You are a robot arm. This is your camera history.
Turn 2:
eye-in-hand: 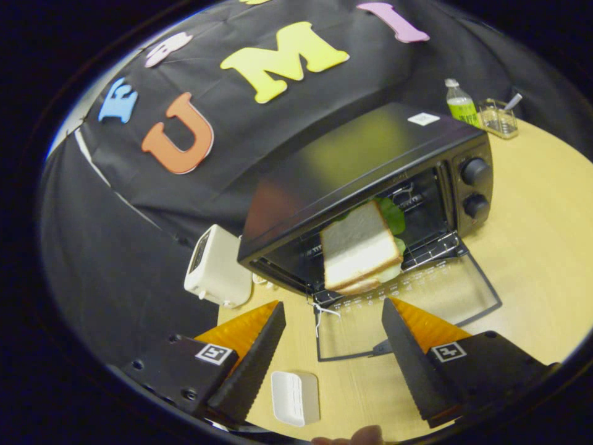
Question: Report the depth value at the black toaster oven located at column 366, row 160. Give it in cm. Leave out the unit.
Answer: 20.2

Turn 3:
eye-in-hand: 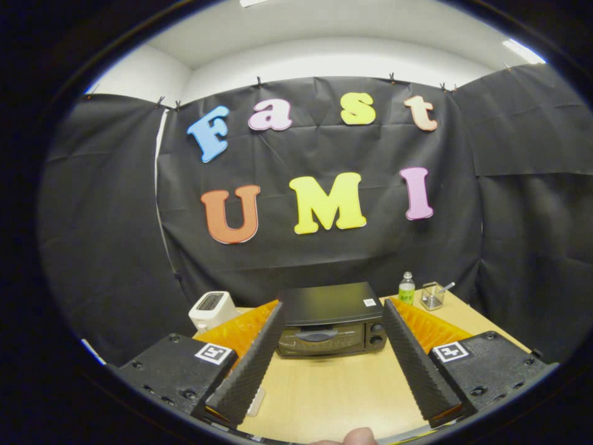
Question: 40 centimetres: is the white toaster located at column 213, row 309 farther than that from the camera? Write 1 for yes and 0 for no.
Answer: 1

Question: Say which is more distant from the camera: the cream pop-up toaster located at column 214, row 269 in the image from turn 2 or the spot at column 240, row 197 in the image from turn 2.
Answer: spot at column 240, row 197 in the image from turn 2

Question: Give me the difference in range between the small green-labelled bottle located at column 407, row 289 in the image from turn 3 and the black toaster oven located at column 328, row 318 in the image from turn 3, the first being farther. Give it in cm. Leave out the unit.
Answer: 12.6

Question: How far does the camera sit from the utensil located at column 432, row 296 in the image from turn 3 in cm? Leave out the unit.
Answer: 60.8

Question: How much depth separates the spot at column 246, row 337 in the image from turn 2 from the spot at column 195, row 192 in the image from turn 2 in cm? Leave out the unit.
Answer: 60.1

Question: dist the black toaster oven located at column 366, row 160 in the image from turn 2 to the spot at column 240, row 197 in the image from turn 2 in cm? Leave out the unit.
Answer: 58.2

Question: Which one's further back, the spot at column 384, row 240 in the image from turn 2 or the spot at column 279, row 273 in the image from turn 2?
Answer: spot at column 279, row 273 in the image from turn 2

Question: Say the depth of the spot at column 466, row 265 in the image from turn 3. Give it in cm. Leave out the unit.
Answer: 83.0

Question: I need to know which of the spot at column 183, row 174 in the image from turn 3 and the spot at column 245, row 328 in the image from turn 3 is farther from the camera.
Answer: spot at column 183, row 174 in the image from turn 3

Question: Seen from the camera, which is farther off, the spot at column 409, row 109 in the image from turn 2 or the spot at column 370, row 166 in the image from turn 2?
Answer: spot at column 409, row 109 in the image from turn 2

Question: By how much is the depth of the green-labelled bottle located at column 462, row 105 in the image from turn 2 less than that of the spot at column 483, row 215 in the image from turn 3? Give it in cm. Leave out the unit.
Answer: 56.4

